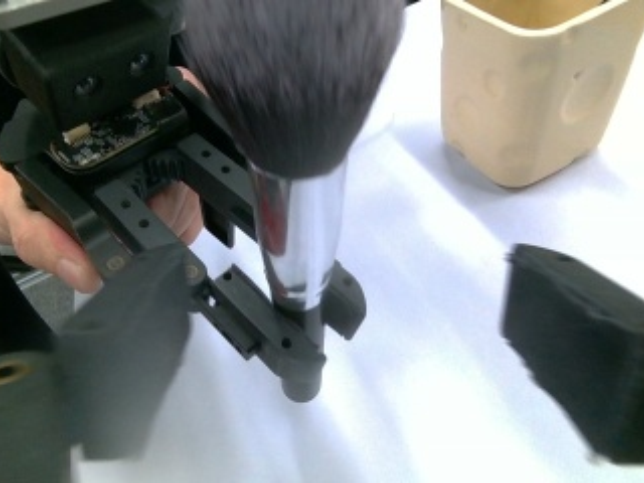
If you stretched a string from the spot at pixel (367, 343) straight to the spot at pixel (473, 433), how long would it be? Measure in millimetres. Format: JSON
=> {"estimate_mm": 68}
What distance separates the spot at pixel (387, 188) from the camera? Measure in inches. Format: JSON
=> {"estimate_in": 12.3}
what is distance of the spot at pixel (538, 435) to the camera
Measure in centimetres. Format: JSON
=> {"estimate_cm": 19.9}
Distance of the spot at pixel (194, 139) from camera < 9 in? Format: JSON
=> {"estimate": true}
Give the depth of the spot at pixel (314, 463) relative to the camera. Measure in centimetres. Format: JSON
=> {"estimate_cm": 21.1}
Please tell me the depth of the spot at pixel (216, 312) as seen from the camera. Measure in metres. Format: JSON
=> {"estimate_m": 0.138}
